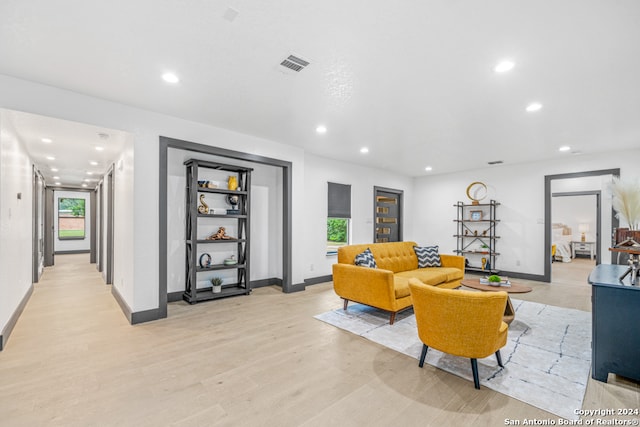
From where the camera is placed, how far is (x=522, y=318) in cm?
396

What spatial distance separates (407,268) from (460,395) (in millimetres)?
3071

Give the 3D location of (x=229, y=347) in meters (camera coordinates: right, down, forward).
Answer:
(-0.92, 1.36, 3.00)

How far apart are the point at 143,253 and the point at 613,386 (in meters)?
4.79

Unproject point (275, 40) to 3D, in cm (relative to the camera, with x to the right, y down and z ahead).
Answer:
(-34, -132, 225)

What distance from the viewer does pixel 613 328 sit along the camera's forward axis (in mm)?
2369

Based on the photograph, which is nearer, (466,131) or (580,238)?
(466,131)

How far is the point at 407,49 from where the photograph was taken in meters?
2.35

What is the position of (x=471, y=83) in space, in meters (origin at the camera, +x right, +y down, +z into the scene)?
(1.50, -1.28, 2.92)

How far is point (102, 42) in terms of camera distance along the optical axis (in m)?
2.30

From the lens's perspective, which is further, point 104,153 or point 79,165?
point 79,165

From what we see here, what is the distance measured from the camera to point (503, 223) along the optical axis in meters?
7.05

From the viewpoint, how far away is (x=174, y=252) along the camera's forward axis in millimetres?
4645

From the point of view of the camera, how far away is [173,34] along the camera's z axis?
2191mm

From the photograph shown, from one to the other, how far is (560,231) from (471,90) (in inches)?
387

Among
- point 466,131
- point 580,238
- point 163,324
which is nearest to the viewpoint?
point 163,324

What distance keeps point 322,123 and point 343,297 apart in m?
2.49

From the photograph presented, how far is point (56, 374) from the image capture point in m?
2.48

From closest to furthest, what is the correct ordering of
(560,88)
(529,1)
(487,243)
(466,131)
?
(529,1) < (560,88) < (466,131) < (487,243)

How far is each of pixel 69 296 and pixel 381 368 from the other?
5.25 metres

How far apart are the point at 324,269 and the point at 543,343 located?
3902 mm

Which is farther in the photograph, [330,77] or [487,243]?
[487,243]

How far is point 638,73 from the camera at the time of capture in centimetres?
270
